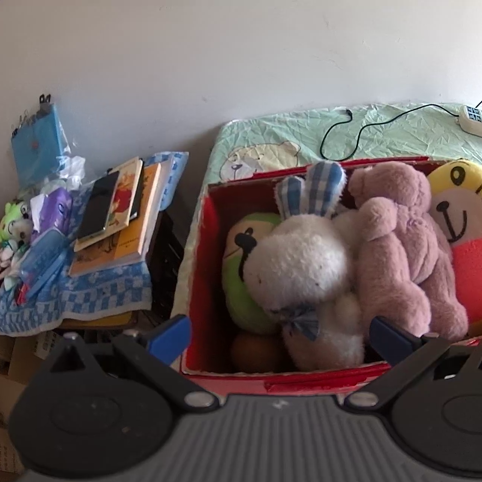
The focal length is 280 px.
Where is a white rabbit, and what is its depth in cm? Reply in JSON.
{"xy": [299, 270], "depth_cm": 16.7}
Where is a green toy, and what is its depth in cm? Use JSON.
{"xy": [254, 228], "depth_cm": 25.9}
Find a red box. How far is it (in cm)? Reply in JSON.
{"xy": [206, 363], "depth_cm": 19.8}
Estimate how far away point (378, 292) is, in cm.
15.6
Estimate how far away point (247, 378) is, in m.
0.16
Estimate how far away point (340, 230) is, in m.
0.19
